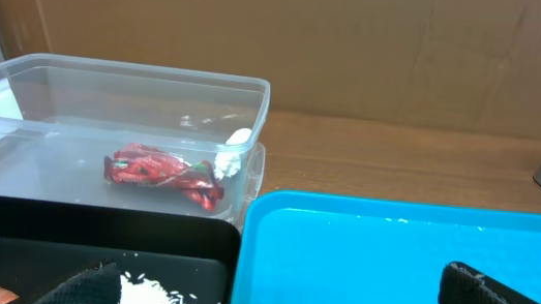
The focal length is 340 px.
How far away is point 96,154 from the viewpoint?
299 millimetres

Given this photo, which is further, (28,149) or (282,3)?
(282,3)

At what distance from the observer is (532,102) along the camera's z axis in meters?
0.58

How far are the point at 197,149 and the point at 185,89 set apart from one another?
18.9cm

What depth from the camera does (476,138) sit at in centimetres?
58.7

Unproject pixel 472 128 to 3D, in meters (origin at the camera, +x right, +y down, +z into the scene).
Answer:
(0.377, -0.043, 0.611)

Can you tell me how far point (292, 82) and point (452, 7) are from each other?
27.9 cm

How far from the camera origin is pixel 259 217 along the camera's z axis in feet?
1.15

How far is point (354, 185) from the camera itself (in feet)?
1.40

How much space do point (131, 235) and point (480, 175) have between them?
464 millimetres

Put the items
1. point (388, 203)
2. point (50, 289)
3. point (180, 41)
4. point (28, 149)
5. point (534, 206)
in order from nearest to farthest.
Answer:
point (50, 289), point (28, 149), point (388, 203), point (534, 206), point (180, 41)

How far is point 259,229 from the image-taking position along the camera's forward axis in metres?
0.34

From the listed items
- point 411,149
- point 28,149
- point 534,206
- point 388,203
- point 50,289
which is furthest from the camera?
point 411,149

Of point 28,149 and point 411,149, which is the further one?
point 411,149

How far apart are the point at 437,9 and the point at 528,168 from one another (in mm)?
286

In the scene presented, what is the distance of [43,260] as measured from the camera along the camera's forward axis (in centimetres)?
29.0

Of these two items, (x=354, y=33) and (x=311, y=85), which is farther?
(x=311, y=85)

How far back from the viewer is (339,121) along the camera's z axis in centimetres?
59.4

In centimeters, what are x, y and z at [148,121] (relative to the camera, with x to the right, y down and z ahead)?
(-17.1, -4.3, 47.6)

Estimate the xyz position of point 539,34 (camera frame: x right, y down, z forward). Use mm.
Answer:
(435, -190, 525)

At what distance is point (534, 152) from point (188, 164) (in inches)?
23.16

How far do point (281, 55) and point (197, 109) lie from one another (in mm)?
199

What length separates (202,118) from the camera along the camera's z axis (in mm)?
462
